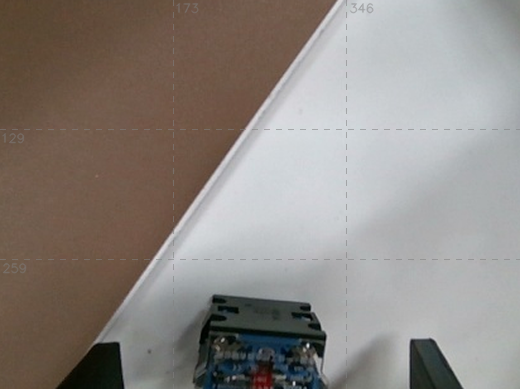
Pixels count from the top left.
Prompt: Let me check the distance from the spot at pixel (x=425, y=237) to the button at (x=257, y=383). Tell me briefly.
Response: Around 7.2 cm.

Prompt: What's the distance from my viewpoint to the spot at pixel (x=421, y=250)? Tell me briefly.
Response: Close to 16.2 cm.

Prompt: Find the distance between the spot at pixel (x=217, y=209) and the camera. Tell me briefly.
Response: Depth: 14.4 cm.

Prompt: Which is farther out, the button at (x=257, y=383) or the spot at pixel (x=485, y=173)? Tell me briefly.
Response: The spot at pixel (x=485, y=173) is further away.

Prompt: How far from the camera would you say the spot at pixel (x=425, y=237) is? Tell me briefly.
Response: Estimated at 16.1 cm.

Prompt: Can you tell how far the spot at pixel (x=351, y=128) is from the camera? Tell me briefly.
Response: Estimated at 14.9 cm.

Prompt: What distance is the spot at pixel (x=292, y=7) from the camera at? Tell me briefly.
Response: I'd estimate 28.6 cm.

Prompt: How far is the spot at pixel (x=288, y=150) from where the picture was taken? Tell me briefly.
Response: 14.6 cm or so.

